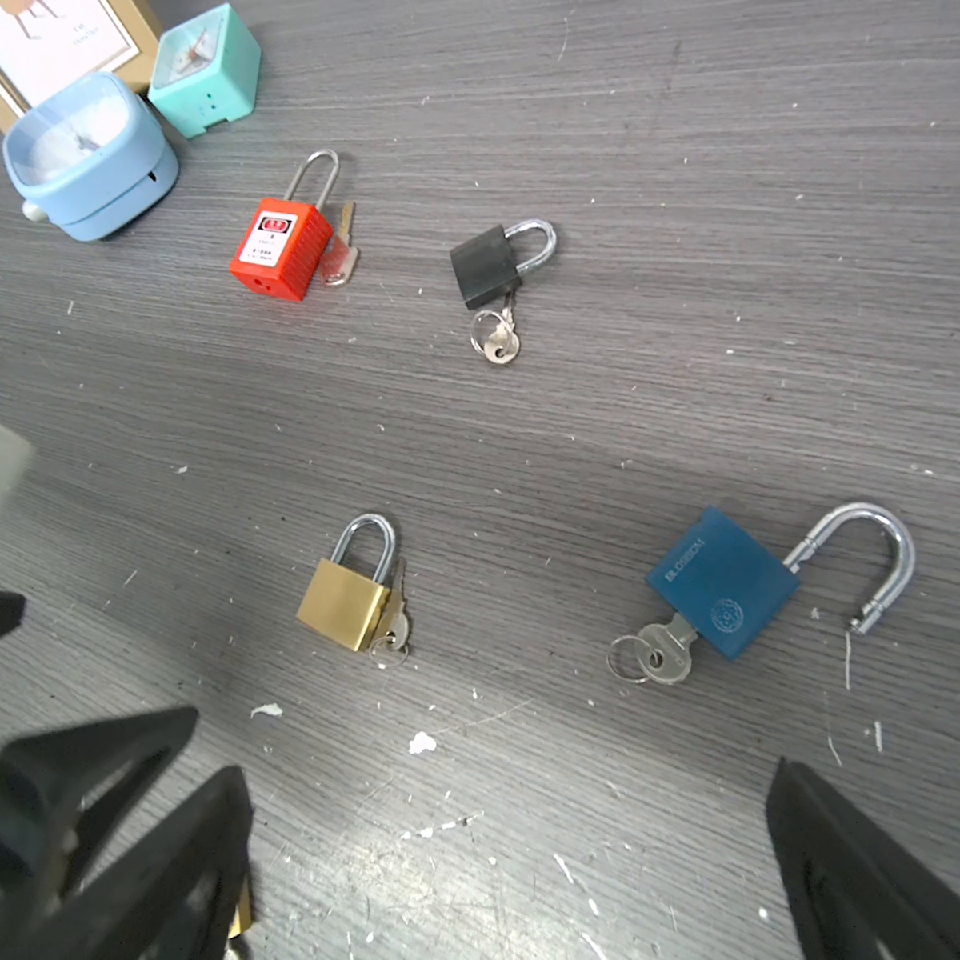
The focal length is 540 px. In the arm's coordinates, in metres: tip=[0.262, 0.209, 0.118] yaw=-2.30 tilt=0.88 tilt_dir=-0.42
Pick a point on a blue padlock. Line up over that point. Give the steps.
Blue padlock: at (723, 582)
Going straight down, the gripper lands at: (615, 744)
Offset right in the image: about 0.042 m
Offset up in the image: about 0.047 m
Image right, in the arm's axes = (cos(yaw), sin(yaw)) = (cos(-2.30), sin(-2.30)) = (-0.666, -0.746)
Image up, in the arm's axes = (-sin(yaw), cos(yaw)) = (0.746, -0.666)
Move = offset right * image right + offset up * image up = 0.042 * (-0.666, -0.746) + 0.047 * (0.746, -0.666) = (0.007, -0.063) m
New position = tip + move = (0.262, 0.209) + (0.007, -0.063) = (0.269, 0.146) m
Distance to move = sqrt(0.007^2 + (-0.063)^2) = 0.063 m
Already lined up (within 0.02 m)? 0.063 >= 0.02, so no
